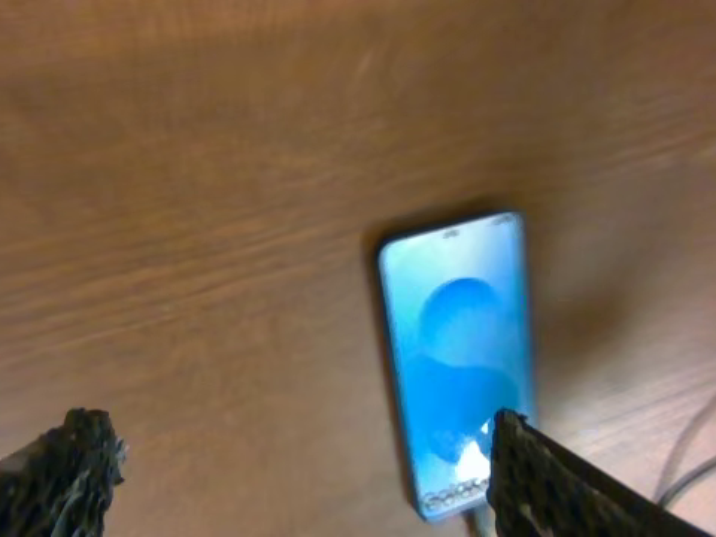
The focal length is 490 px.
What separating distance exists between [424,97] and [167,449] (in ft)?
0.661

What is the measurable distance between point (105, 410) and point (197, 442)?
4.4 centimetres

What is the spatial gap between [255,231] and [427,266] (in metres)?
0.083

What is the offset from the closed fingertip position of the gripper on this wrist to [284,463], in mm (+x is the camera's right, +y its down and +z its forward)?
(-27, 62, 142)

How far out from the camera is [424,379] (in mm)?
248

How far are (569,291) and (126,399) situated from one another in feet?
0.778

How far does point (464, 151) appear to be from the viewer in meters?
0.243

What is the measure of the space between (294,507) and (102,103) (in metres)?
0.208

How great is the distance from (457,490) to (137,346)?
7.24 inches

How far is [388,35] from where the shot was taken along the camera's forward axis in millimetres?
218

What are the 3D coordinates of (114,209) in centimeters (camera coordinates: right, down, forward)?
(-9.9, -2.4, 18.8)

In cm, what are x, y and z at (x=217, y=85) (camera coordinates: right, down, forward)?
(-5.8, -7.5, 19.5)

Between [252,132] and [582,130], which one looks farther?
[582,130]

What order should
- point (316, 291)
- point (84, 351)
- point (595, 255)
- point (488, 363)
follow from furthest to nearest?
point (595, 255)
point (488, 363)
point (316, 291)
point (84, 351)

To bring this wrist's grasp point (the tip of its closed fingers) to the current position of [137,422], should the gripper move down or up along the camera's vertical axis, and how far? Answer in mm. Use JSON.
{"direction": "down", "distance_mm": 35}

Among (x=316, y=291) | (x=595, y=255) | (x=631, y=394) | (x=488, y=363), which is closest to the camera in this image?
(x=316, y=291)

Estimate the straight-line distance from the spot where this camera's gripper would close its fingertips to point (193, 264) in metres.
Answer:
0.130

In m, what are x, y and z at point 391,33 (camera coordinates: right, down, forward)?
(0.015, -0.105, 0.218)

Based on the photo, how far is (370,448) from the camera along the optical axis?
0.831 ft

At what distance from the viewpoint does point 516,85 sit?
9.72 inches

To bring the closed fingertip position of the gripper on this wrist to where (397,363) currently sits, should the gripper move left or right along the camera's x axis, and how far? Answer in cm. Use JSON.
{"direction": "right", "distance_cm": 2.9}

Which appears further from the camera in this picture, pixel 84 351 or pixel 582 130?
pixel 582 130

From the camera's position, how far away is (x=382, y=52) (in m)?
0.219

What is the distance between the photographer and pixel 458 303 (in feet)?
0.805

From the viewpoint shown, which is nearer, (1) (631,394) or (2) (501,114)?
(2) (501,114)

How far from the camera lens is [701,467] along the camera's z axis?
0.355m

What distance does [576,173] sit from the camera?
10.63 inches
